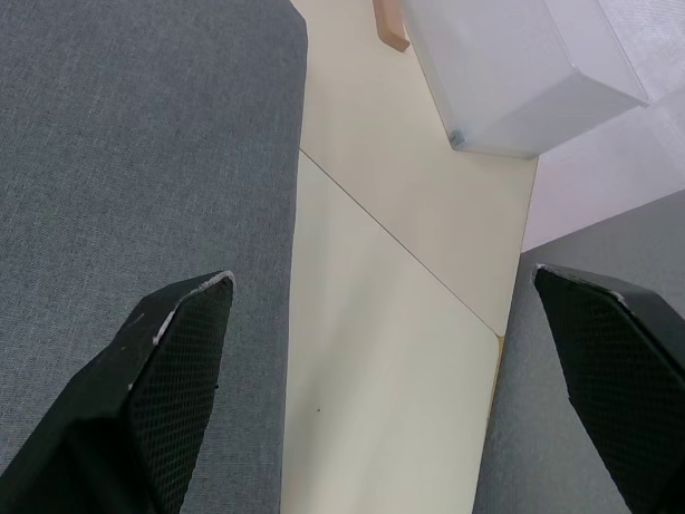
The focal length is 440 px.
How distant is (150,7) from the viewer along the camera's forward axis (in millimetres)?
202

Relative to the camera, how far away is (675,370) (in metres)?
0.061

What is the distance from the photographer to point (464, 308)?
0.373 m

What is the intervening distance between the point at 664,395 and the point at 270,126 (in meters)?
0.202

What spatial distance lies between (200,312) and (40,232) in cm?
9.9

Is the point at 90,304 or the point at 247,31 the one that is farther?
the point at 247,31

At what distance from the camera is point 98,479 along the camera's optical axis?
0.057 m

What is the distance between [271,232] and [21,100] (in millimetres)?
106

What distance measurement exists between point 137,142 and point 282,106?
86 millimetres

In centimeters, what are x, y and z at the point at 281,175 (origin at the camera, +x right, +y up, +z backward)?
(-3.0, 4.1, -21.8)

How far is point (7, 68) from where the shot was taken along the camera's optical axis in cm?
15.6

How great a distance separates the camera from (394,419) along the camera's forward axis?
0.282 m

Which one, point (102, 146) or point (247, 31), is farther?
point (247, 31)

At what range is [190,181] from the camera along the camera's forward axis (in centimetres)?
18.4

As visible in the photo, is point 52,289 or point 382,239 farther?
point 382,239

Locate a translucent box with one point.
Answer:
(520, 65)

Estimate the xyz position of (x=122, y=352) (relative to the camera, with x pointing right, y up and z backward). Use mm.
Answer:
(-33, -14, -65)

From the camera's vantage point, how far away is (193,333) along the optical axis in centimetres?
7.9
